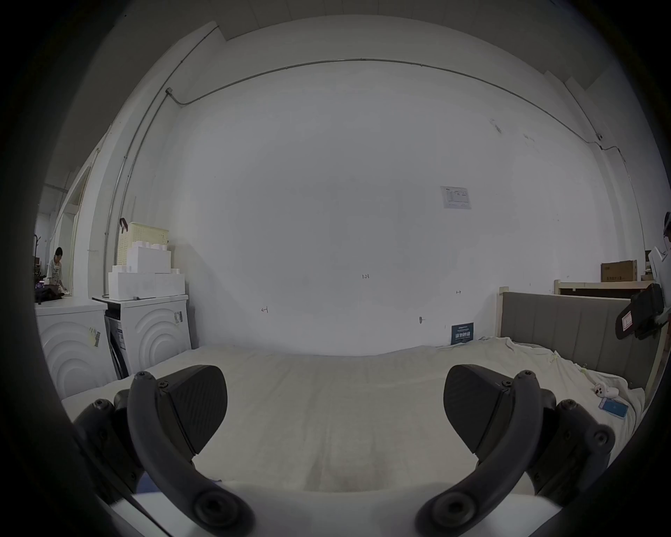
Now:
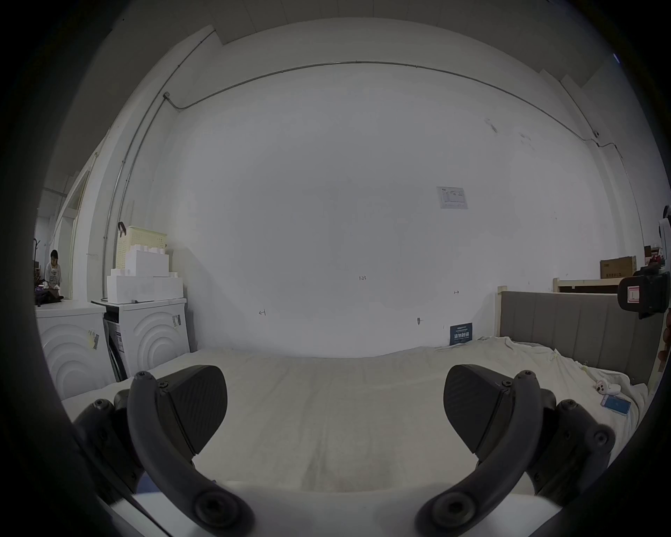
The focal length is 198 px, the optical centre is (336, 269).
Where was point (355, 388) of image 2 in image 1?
[358, 386]
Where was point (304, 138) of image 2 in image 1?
[309, 135]
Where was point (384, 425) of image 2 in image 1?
[388, 423]
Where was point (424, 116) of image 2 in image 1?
[429, 115]
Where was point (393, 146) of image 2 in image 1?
[398, 144]
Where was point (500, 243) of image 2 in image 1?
[503, 243]
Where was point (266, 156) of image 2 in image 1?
[269, 153]
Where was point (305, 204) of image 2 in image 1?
[309, 202]
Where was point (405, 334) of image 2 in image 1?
[407, 333]
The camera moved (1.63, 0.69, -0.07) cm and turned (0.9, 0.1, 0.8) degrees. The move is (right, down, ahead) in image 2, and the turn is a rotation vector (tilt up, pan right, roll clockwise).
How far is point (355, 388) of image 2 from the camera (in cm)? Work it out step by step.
Match in image 1: (358, 386)
Lens distortion: too large to triangulate
Depth by eye ≈ 70.6 cm
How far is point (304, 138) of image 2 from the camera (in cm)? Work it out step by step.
Match in image 1: (309, 135)
Lens distortion: too large to triangulate
Depth by eye ≈ 126.3 cm
